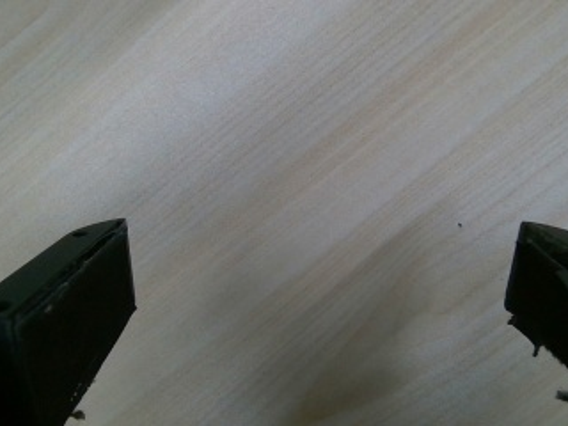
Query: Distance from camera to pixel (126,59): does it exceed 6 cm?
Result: Yes
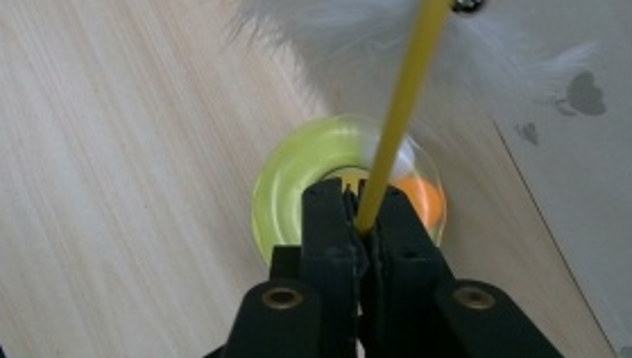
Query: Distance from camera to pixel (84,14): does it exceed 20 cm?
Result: Yes
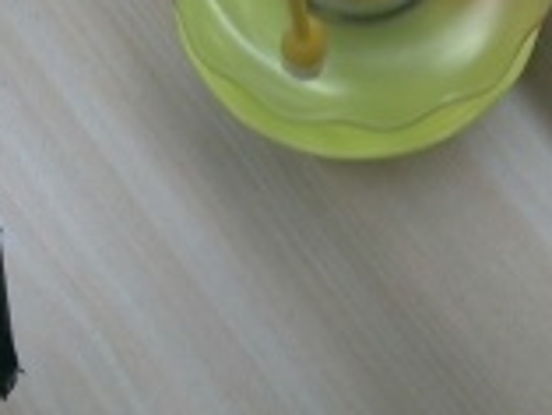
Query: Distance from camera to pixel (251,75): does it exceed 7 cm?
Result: Yes
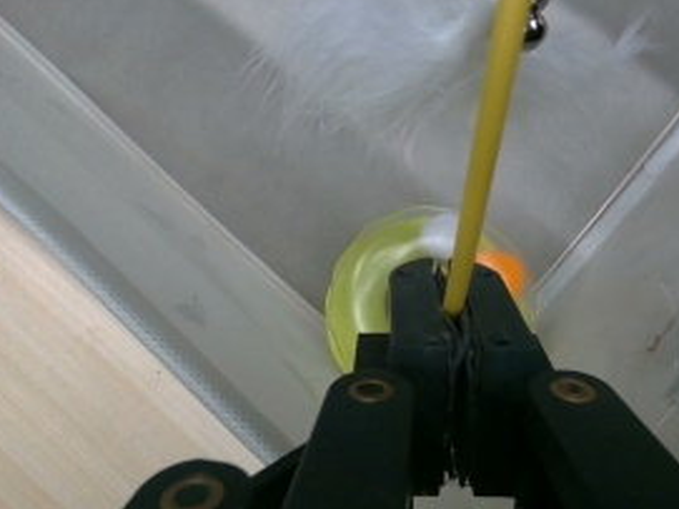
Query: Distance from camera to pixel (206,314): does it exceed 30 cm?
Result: No
